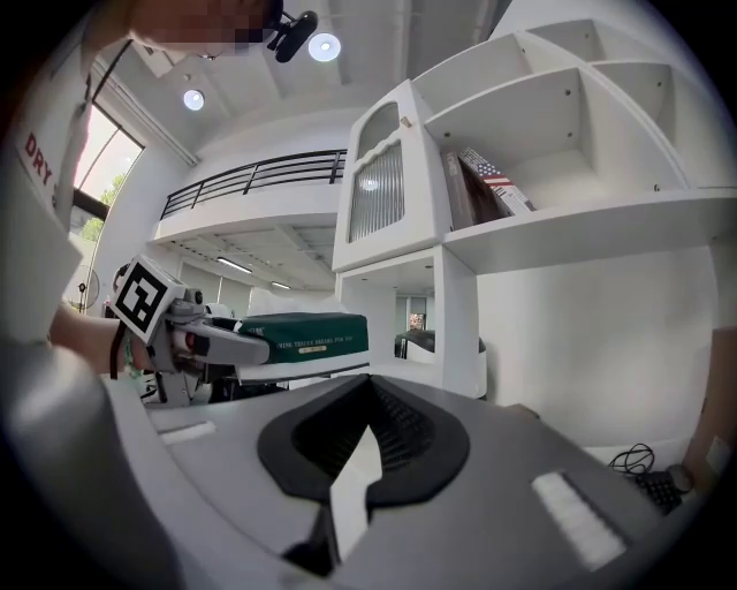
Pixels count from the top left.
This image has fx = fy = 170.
Query: For this image, is the camera closer to the spot at (446, 154) or not, when compared with the pack at (305, 335)? Reply YES or NO.
Result: NO
Query: For this image, is the camera closer to the spot at (264, 195) or not, when compared with the spot at (462, 199)? Reply YES or NO.
Result: NO
Query: For this image, is the camera closer to the spot at (337, 340) or not, when compared with the spot at (321, 163)? Reply YES or NO.
Result: YES
Query: For this image, is the camera closer to the spot at (331, 198) or not, when compared with the spot at (334, 157)? Reply YES or NO.
Result: YES
Query: I'm wondering how far the spot at (462, 199) is from the pack at (305, 335).
Result: A string stretched from the pack at (305, 335) to the spot at (462, 199) would measure 0.372 metres.
Query: What is the distance between the spot at (331, 198) and the spot at (321, 163), measured point to point?
Result: The vector from the spot at (331, 198) to the spot at (321, 163) has a length of 0.960 metres.
Query: Report the point-to-point distance between the spot at (264, 195) and the spot at (337, 340).
Result: The distance separating the spot at (264, 195) and the spot at (337, 340) is roughly 2.919 metres.
